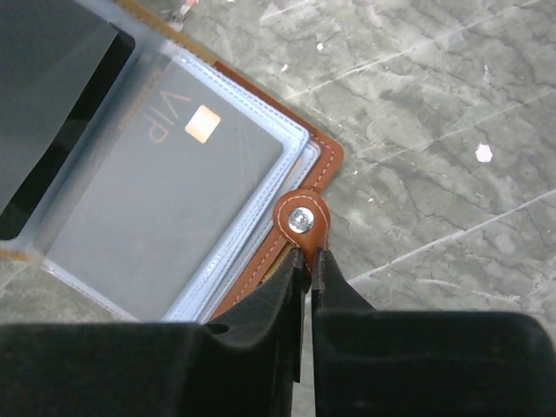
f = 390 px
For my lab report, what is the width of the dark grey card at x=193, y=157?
49 mm.

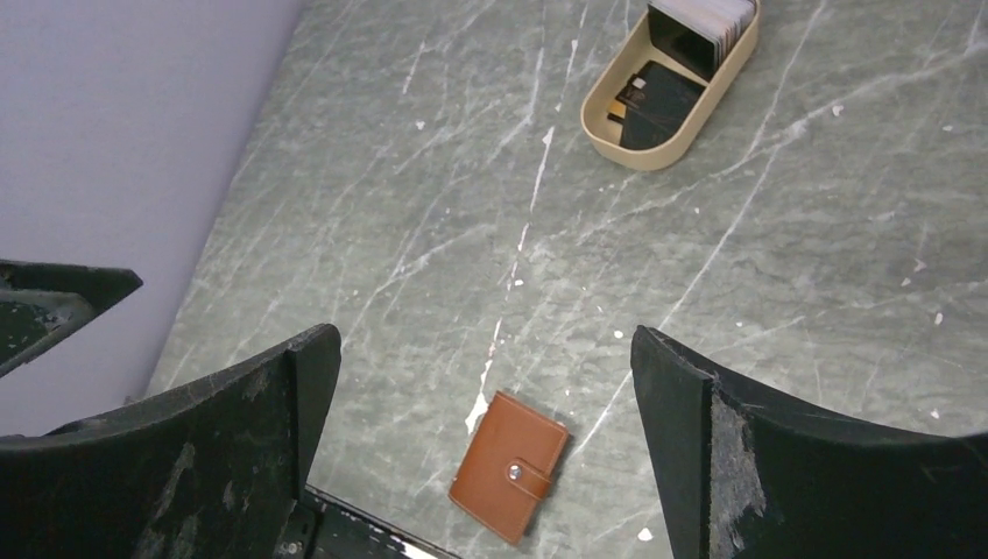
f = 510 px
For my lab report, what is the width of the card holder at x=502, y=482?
80 mm.

